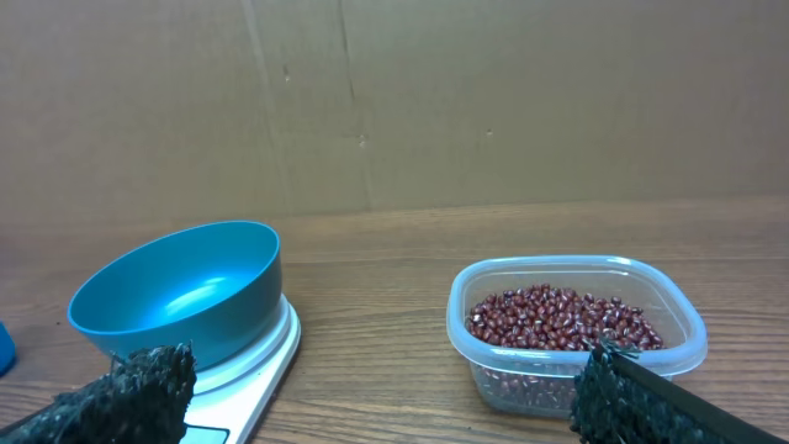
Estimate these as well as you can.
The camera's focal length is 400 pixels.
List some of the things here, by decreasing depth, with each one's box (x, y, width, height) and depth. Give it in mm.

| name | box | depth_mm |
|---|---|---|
| blue bowl | [68, 221, 213, 149] | 413 |
| white kitchen scale | [180, 295, 121, 149] | 309 |
| clear plastic container | [446, 255, 262, 162] | 254 |

